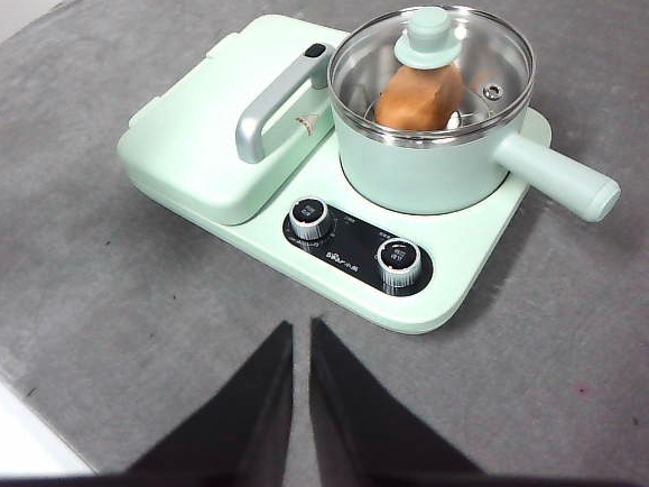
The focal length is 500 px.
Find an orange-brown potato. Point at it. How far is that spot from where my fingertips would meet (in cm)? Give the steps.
Where the fingertips would meet: at (303, 337), depth ≈ 12.3 cm
Orange-brown potato: at (418, 99), depth ≈ 39.1 cm
Ahead = object depth - fingertip depth = 39.1 - 12.3 = 26.8 cm
Right of the fingertips ≈ 9.1 cm
Down from the fingertips ≈ -12.0 cm
Distance = sqrt(ahead^2 + right^2 + down^2) = sqrt(26.8^2 + 9.1^2 + (-12.0)^2) = 30.7 cm
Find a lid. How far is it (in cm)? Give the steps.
Position in the image: (418, 37)
Edges: (331, 91), (532, 57)
Size in pixels = sqrt((532 - 331)^2 + (91 - 57)^2) = 204 px
Actual size ≈ 15.2 cm
Depth = focal length * actual size / size in pixels = 500 * 15.2 / 204 = 37.3 cm
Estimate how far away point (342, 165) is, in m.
0.455
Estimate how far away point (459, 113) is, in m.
0.414
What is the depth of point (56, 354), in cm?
46.3
